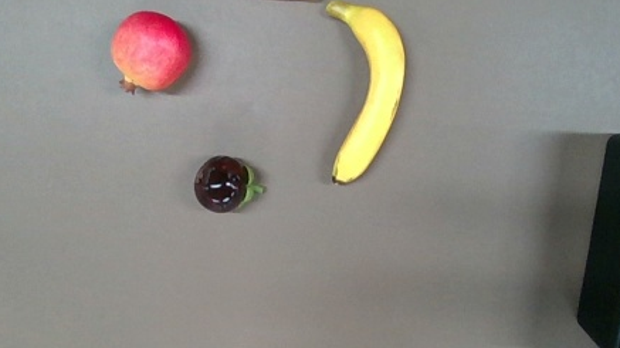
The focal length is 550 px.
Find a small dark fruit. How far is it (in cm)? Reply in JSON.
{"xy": [222, 185], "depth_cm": 58.4}
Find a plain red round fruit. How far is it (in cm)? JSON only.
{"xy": [152, 50], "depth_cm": 54.5}
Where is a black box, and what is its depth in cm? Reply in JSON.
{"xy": [619, 243], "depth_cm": 54.6}
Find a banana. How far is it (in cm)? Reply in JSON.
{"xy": [373, 88], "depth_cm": 56.8}
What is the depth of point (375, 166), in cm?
61.9
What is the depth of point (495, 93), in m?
0.59
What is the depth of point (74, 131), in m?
0.64
